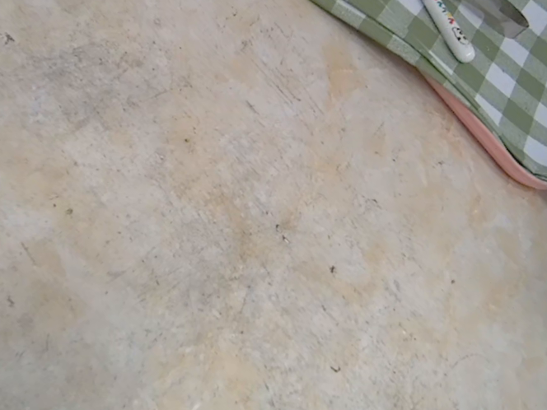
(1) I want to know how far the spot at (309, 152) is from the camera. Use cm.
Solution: 34.6
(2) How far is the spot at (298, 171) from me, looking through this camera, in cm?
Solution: 33.5
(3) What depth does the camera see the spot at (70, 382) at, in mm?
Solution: 220
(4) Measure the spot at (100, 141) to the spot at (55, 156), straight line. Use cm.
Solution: 2.6
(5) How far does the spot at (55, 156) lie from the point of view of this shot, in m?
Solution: 0.259
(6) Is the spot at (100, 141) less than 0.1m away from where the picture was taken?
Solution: No.
